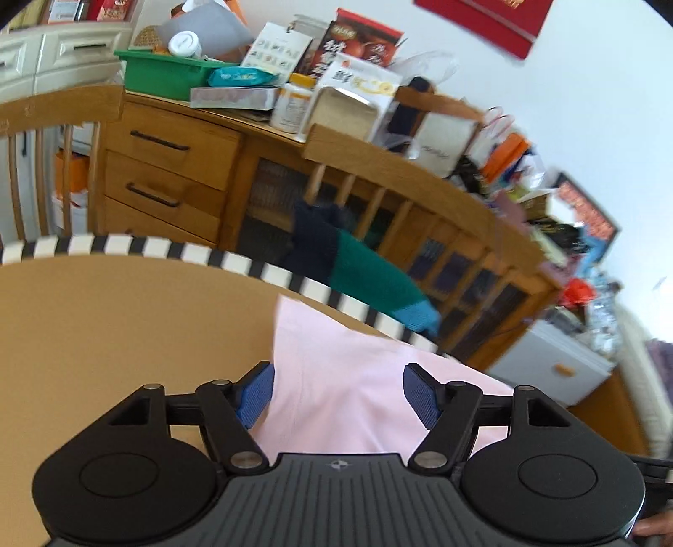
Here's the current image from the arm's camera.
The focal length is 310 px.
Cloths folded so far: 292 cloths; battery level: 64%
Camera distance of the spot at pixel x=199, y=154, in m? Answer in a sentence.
I'd estimate 0.558 m.
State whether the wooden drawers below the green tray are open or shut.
They are shut.
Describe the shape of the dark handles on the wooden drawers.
The handles are long, thin horizontal bars.
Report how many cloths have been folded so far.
So far, 292 cloths have been folded.
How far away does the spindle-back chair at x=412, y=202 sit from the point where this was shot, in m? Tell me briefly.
About 0.527 m from the camera.
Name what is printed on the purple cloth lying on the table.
The cloth is pale pink, with no visible print.
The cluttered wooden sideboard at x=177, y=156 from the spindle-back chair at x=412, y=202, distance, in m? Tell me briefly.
Looks like 0.493 m.
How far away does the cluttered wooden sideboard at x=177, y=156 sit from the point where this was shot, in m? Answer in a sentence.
I'd estimate 0.557 m.
